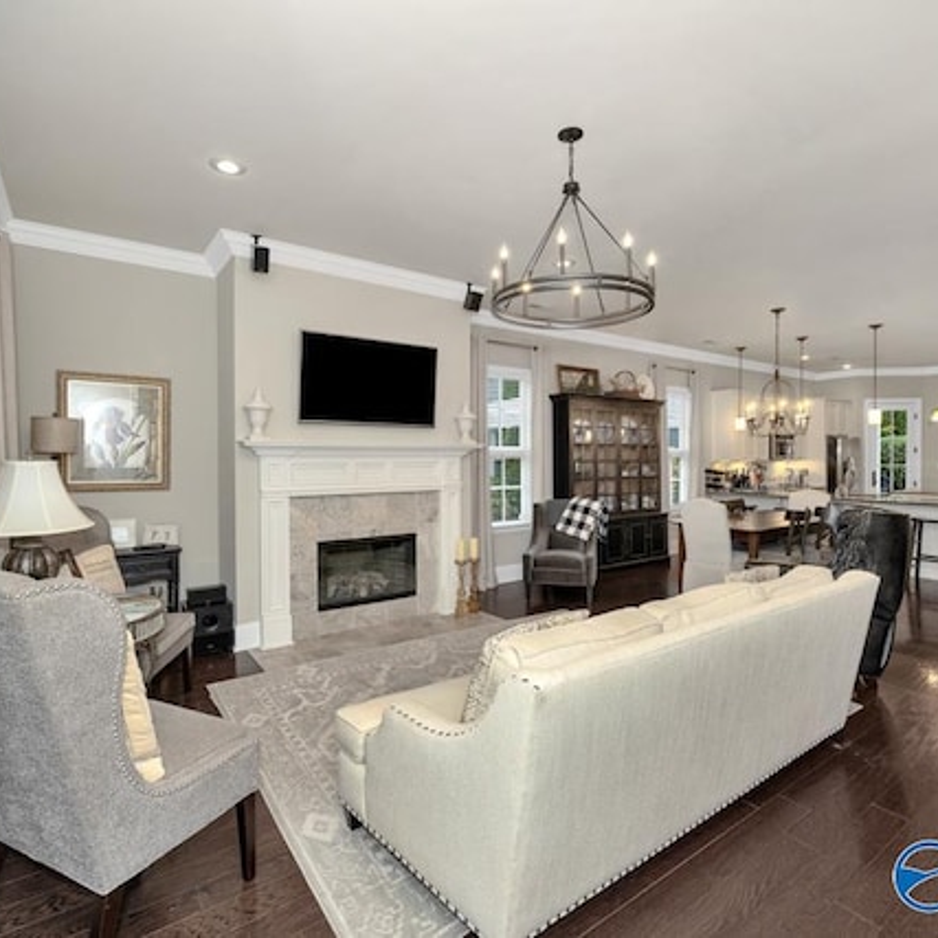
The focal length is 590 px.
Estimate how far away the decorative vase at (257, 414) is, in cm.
419.5
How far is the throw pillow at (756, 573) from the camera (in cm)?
290.8
